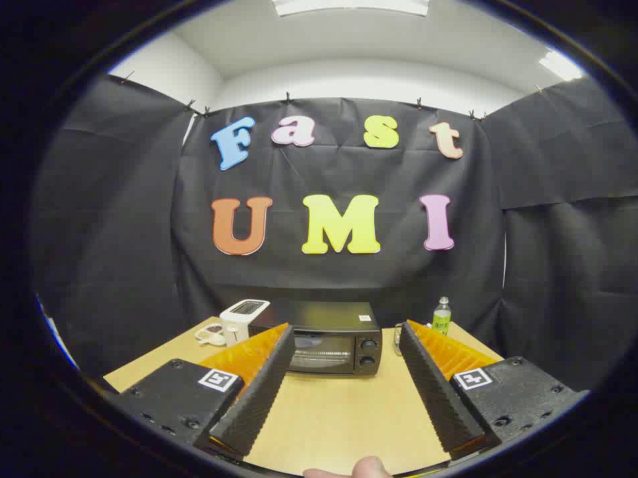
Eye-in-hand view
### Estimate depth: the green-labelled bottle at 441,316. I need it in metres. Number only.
0.574

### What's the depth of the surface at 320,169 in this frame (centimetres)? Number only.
102.4

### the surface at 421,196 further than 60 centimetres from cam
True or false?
true

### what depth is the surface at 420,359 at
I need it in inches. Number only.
3.5

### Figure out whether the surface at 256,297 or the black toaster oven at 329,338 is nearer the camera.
black toaster oven at 329,338

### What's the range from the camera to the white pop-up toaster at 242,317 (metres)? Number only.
0.591

